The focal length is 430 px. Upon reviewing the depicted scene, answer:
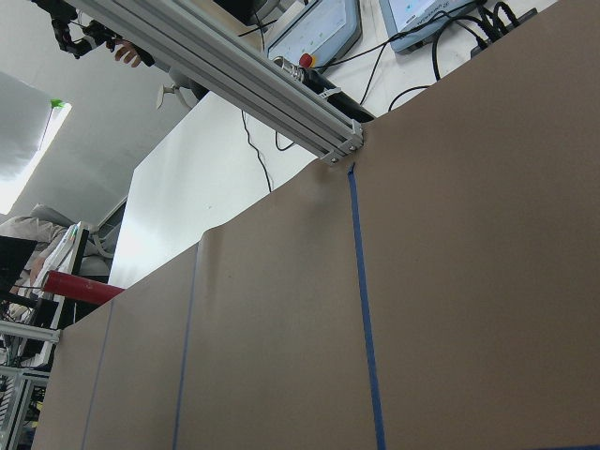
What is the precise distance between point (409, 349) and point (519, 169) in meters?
0.20

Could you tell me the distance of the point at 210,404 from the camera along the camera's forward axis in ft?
2.10

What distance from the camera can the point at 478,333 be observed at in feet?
1.24

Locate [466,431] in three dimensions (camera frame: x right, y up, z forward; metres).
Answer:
(0.137, -0.172, 0.358)

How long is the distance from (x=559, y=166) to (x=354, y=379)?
0.29 meters

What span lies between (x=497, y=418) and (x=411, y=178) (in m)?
0.26

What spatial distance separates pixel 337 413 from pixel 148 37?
43.3cm

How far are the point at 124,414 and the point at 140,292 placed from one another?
25.9 cm

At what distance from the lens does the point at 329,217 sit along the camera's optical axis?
1.905ft

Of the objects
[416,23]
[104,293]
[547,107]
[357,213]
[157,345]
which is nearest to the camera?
[547,107]

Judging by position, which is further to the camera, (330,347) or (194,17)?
(330,347)

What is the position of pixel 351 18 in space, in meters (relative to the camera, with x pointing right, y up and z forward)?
(0.098, 0.404, 0.852)

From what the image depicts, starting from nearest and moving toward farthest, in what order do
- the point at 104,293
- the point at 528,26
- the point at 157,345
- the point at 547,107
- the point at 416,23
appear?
1. the point at 547,107
2. the point at 528,26
3. the point at 416,23
4. the point at 157,345
5. the point at 104,293

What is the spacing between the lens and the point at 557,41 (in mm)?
418

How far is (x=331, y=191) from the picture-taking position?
0.59 metres

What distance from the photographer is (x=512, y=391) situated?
343 mm

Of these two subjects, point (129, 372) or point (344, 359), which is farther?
point (129, 372)

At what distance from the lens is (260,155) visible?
100.9 centimetres

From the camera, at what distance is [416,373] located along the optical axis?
409 mm

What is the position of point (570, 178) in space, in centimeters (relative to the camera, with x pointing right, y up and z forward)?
(22.7, 3.8, 36.5)

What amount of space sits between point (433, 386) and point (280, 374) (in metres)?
0.22

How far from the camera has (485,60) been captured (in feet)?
1.56
